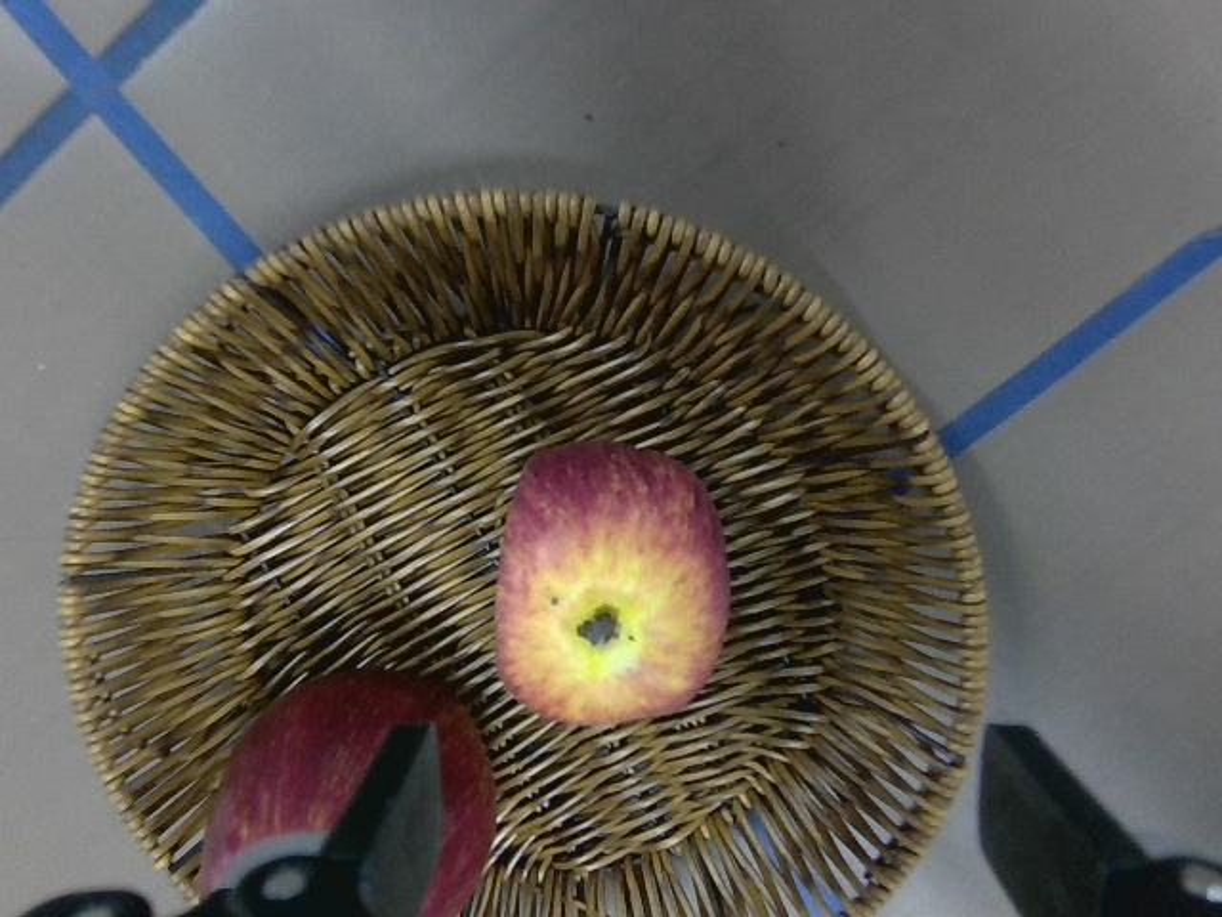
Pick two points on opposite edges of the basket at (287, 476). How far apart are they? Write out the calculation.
Actual size ≈ 22.7 cm
Opposite edges: (63, 553), (978, 553)
Apparent size = 978 − 63 = 915 px
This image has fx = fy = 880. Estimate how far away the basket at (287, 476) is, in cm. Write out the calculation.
Distance from the camera = focal length × actual size ÷ apparent size = 880 × 22.7 ÷ 915 = 21.8 cm
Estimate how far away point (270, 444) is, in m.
0.228
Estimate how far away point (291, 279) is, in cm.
20.7
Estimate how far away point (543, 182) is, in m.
0.223
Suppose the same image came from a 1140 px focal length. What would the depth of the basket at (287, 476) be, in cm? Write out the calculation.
Distance from the camera = focal length × actual size ÷ apparent size = 1140 × 22.7 ÷ 915 = 28.3 cm
